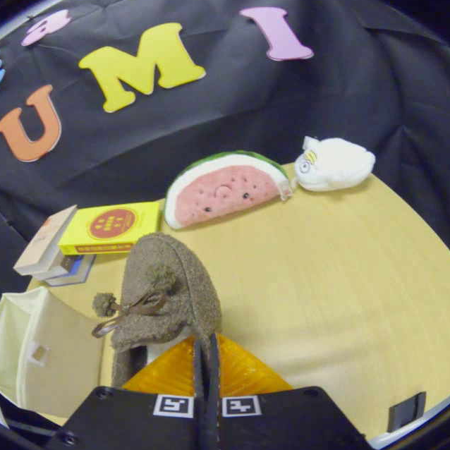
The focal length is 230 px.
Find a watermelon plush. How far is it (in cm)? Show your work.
Position in the image: (227, 188)
Endpoints: (165, 202), (280, 169)
Span in pixels = √((280 − 165)² + (202 − 169)²) = 120 px
True span ≈ 28.5 cm
Distance from the camera = focal length × true span ÷ span in pixels = 230 × 28.5 ÷ 120 = 54.6 cm
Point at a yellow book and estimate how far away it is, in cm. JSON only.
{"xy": [111, 226], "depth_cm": 54.9}
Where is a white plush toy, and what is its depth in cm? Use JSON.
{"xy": [333, 163], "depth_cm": 45.2}
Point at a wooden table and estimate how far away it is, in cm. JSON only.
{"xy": [336, 295], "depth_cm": 31.9}
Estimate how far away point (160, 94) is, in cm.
57.8
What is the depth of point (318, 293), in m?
0.334
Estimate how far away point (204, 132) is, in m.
0.687
